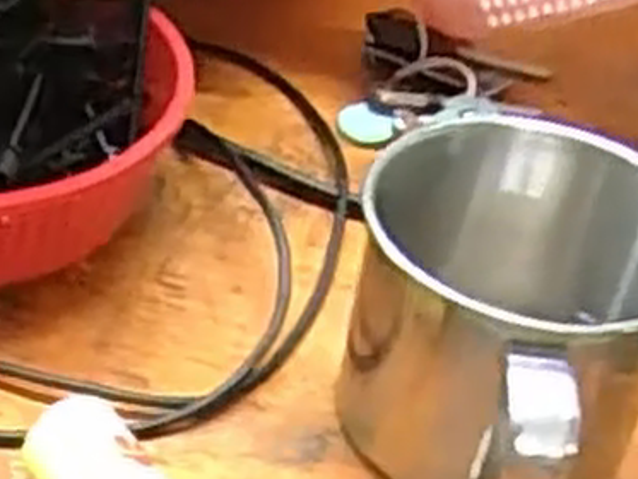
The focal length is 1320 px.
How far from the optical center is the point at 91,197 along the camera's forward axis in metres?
0.345

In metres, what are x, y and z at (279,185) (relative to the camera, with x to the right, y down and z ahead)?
(-0.013, -0.017, 0.421)

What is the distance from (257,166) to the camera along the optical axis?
1.391ft

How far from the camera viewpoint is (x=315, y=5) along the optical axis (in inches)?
18.98

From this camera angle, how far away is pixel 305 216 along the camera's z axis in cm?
40.9

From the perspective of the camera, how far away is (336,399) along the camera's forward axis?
351 millimetres

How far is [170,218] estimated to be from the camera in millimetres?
396

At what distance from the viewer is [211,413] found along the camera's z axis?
338 millimetres

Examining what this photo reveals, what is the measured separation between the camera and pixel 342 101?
46.3 centimetres

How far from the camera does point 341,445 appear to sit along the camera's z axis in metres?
0.341
